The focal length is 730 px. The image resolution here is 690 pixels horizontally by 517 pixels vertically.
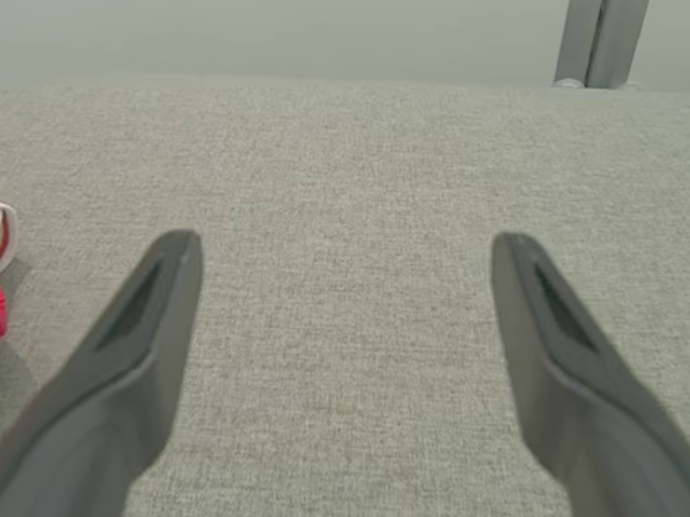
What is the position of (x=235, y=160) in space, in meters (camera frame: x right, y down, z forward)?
(-0.053, -0.048, 0.344)

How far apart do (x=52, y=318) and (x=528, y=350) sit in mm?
215

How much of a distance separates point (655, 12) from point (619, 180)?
430 mm

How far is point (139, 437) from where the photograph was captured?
8.3 cm

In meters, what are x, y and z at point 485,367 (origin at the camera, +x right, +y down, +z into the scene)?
(0.047, 0.036, 0.246)

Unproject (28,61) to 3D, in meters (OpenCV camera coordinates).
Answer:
(-0.325, -0.202, 0.714)

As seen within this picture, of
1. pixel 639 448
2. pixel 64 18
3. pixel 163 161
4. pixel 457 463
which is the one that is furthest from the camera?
pixel 64 18

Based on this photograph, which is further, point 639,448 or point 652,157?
point 652,157

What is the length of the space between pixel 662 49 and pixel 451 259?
1.754 feet

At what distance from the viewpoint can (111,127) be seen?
0.373 m

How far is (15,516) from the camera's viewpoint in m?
0.065

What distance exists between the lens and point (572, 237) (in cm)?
30.0

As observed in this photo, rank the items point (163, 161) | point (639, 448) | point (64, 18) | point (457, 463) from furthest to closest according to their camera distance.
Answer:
point (64, 18), point (163, 161), point (457, 463), point (639, 448)

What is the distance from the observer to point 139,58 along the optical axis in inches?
27.97

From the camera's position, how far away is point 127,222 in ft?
0.996

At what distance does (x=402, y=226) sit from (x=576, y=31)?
0.484 meters

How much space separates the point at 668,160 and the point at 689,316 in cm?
11.8

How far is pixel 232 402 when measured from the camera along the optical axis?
233 millimetres

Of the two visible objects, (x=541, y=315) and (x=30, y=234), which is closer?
(x=541, y=315)

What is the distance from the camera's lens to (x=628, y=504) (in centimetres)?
6.9

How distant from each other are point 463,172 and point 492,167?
1.5 centimetres

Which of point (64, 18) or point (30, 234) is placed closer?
point (30, 234)

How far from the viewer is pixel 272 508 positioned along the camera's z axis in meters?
0.207
